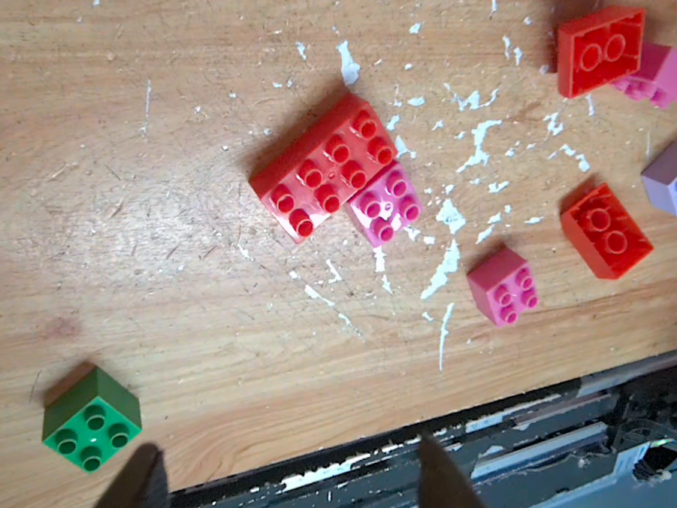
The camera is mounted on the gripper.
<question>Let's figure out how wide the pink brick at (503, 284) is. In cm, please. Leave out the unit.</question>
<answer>3.7</answer>
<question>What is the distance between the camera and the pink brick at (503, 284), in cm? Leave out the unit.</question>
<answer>29.6</answer>
